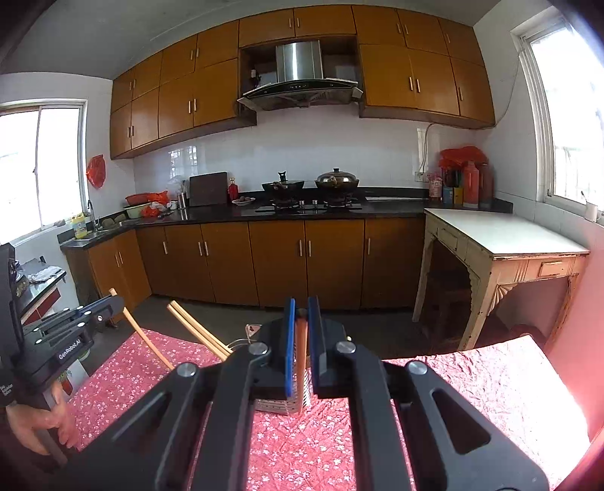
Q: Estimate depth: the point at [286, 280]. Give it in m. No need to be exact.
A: About 1.6 meters
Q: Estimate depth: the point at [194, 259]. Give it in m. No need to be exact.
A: About 1.7 meters
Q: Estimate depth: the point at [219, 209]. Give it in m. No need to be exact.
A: About 1.8 meters
